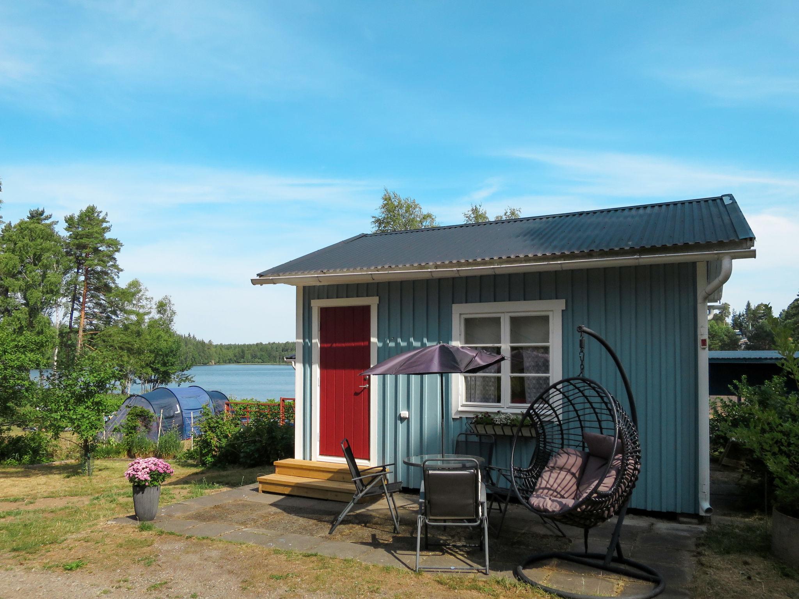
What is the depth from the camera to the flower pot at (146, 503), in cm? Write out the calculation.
Edge pixels: (146, 486), (146, 521)
Real size parallel to the image plane ≈ 34.9 cm
Size in pixels = 521 - 486 = 35 px
Focal length ≈ 600 px
Distance = focal length * real size / size in pixels = 600 * 34.9 / 35 = 598.3 cm
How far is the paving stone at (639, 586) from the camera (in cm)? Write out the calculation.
Edge pixels: (612, 598), (664, 583)
Real size parallel to the image plane ≈ 37.1 cm
Size in pixels = sqrt((664 - 612)^2 + (598 - 583)^2) = 54 px
Distance = focal length * real size / size in pixels = 600 * 37.1 / 54 = 412.2 cm
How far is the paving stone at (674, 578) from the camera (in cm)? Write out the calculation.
Edge pixels: (657, 571), (692, 572)
Real size parallel to the image plane ≈ 25.4 cm
Size in pixels = sqrt((692 - 657)^2 + (572 - 571)^2) = 35 px
Distance = focal length * real size / size in pixels = 600 * 25.4 / 35 = 435.4 cm
